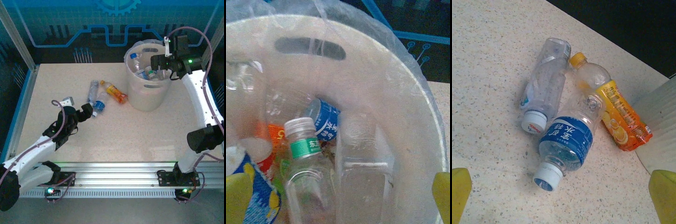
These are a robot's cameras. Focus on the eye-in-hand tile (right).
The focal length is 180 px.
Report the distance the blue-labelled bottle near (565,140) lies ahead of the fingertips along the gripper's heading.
11 cm
